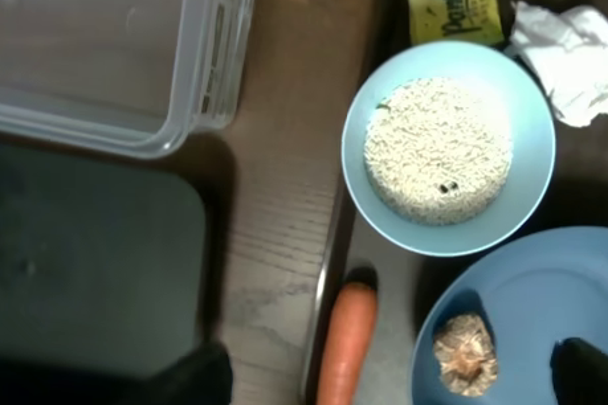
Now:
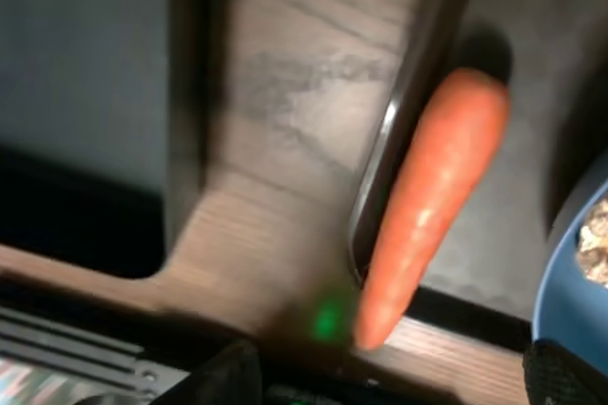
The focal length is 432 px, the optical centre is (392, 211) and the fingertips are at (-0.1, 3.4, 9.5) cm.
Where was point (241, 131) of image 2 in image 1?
[230, 333]
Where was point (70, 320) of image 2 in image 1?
out of view
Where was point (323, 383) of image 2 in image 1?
out of view
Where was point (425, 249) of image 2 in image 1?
[344, 388]
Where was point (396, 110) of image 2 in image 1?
[318, 309]
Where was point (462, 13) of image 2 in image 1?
[347, 256]
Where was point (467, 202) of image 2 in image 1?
[366, 356]
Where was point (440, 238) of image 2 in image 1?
[355, 381]
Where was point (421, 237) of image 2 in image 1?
[343, 382]
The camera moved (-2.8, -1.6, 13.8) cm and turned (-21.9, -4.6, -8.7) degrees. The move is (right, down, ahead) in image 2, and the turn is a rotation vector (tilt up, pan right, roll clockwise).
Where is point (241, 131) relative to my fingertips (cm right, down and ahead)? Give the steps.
In image 1: (230, 333)
Lens distortion: small
With the camera's turn undone = (230, 333) rotated by (21.9, 4.6, 8.7) degrees = (268, 142)
Parallax in x = 268 − 241 = 27 px
Pixels from centre = 268 − 392 = -124 px
Depth = (focal length × move right − pixels from centre × move ahead) / parallax = (432 × (-2.8) − (-124) × 13.8) / 27 = (-1209.6 − (-1711.2)) / 27 = 501.6 / 27 = 18.6 cm
Right of the camera = (x − centre x) × depth / focal length = (241 − 392) × 18.6 / 432 = -6.5 cm
Down from the camera = (y − centre y) × depth / focal length = (131 − 211) × 18.6 / 432 = -3.4 cm
Offset = (right, down, depth) − fingertips = (-6.5, -3.4, 18.6) − (-0.1, 3.4, 9.5) = (-6.4, -6.8, 9.1) cm
Between the fingers? no
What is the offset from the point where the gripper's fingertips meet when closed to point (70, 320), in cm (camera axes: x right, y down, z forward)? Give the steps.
In image 1: out of view, so can't triangulate
Depth by eye ≈ 25.7 cm
Right of the camera ≈ -19.4 cm
Down from the camera ≈ 6.6 cm
Offset = (right, down, depth) − fingertips = (-19.4, 6.6, 25.7) − (-0.1, 3.4, 9.5) = (-19.3, 3.2, 16.2) cm
Between the fingers? no
